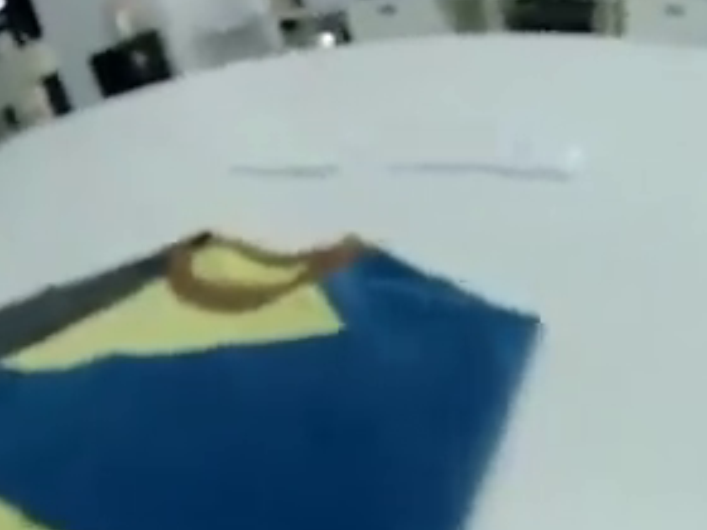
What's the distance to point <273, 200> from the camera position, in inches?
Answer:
16.3 in
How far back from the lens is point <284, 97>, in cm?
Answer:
72.3 cm
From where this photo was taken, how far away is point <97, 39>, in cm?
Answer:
256.5 cm
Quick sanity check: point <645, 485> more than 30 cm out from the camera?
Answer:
nope
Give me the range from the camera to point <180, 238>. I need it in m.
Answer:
0.397 m
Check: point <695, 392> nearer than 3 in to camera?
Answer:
nope
